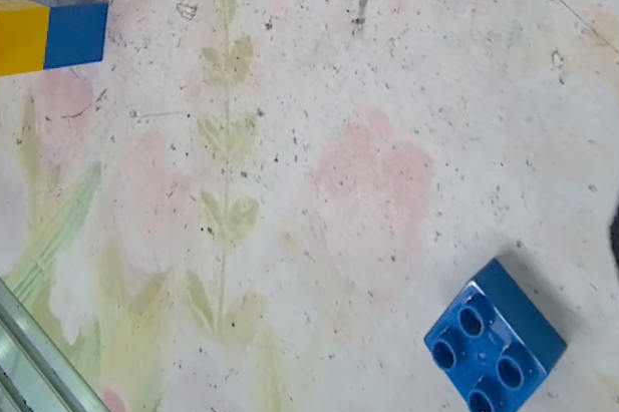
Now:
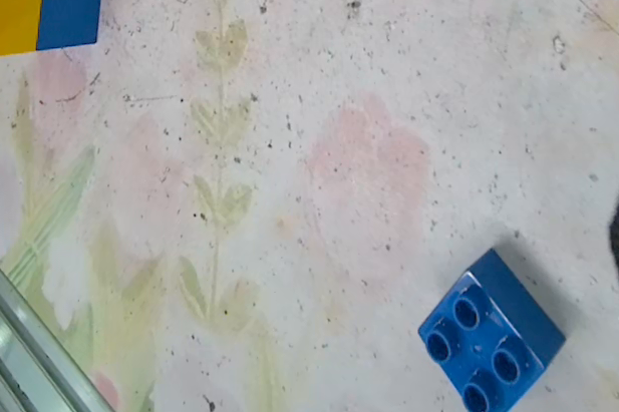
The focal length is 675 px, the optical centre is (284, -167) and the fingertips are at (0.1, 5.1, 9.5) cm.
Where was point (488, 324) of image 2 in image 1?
[492, 331]
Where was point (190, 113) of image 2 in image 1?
[196, 128]
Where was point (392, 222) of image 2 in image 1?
[397, 233]
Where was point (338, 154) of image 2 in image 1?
[344, 168]
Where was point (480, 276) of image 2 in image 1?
[483, 285]
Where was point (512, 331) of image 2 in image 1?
[515, 338]
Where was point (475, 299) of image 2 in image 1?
[479, 307]
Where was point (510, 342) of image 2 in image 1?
[513, 348]
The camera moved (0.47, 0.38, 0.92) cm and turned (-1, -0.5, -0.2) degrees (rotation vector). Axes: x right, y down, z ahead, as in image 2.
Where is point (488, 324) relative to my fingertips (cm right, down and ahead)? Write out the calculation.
Match in image 1: (492, 331)
Lens distortion: small
Without the rotation = (492, 331) rotated by (1, 0.5, 0.2) degrees = (494, 315)
Disparity in y = 315 - 324 = -9 px, too small to triangulate
Depth ≈ 21.5 cm
Right of the camera ≈ 6.5 cm
Down from the camera ≈ 14.6 cm
From the fingertips = (right, down, depth) - fingertips = (6.5, 14.6, 21.5) - (0.1, 5.1, 9.5) = (6.4, 9.5, 12.0) cm
Between the fingers? no
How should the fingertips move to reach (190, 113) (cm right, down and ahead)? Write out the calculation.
Match in image 1: (196, 128)
Lens distortion: small
Without the rotation = (196, 128) rotated by (1, 0.5, 0.2) degrees = (202, 113)
Disparity in x = 202 - 190 = 12 px
Pixels from centre = 202 - 284 = -82 px
Depth = (focal length × move right - pixels from centre × move ahead) / disparity = (675 × 0.47 - (-82) × 0.92) / 12 = (317.25 - (-75.44)) / 12 = 392.69 / 12 = 32.7 cm
Right of the camera ≈ -4.6 cm
Down from the camera ≈ 12.7 cm
From the fingertips = (right, down, depth) - fingertips = (-4.6, 12.7, 32.7) - (0.1, 5.1, 9.5) = (-4.7, 7.6, 23.2) cm
Between the fingers? no
